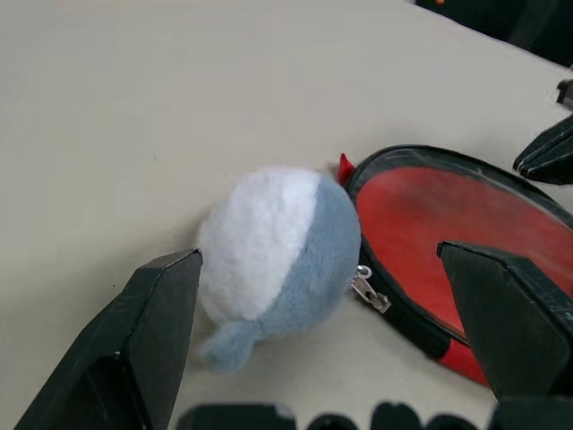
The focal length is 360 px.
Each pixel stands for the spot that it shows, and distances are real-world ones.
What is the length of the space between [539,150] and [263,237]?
128 mm

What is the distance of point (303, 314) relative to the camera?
126mm

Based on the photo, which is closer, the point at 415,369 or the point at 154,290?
the point at 154,290

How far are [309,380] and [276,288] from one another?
54 millimetres

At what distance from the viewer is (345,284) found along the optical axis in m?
0.137

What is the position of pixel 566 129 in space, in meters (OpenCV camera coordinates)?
(0.126, -0.040, 0.154)

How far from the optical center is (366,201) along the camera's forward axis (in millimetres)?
216

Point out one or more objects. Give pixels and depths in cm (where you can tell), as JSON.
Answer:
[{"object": "table tennis paddle", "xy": [430, 225]}, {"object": "blue-and-white plush charm", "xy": [278, 252], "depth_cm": 12.1}]

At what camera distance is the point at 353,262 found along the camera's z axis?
140 millimetres

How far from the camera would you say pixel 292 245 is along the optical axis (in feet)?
0.400

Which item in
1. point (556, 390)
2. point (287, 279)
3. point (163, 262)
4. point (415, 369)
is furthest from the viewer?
point (415, 369)

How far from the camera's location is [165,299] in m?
0.075

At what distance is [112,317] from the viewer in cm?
6.5

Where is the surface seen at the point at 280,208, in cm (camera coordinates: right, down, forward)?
(-0.2, -0.4, 12.6)

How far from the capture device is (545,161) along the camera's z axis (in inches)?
5.81

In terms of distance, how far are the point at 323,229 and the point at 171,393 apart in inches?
2.93

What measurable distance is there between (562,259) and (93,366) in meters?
0.273
